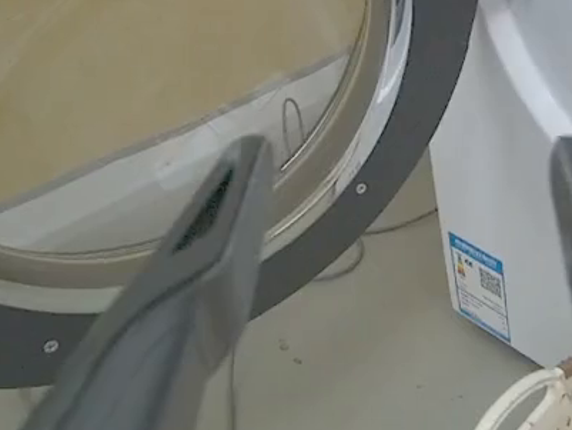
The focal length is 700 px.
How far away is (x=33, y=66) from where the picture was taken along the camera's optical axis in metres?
0.351

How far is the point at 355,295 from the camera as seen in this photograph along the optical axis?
2.780 ft

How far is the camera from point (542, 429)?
0.505 metres

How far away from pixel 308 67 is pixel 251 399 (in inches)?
18.34

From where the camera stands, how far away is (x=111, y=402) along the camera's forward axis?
73mm

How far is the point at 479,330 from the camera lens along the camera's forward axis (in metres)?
0.755

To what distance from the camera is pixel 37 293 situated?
37.7 cm

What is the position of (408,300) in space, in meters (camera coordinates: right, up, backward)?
(0.144, -0.099, -0.818)

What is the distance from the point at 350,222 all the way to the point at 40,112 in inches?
8.12

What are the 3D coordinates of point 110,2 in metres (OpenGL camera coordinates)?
(-0.085, 0.104, -0.346)

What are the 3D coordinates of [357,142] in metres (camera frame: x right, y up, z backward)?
(0.041, 0.041, -0.393)

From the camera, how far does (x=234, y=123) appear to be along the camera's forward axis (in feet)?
1.296

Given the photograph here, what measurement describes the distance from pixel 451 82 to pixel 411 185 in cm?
53.3

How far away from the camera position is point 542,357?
0.647 m

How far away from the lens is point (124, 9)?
0.350m

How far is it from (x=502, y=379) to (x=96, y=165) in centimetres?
48.5
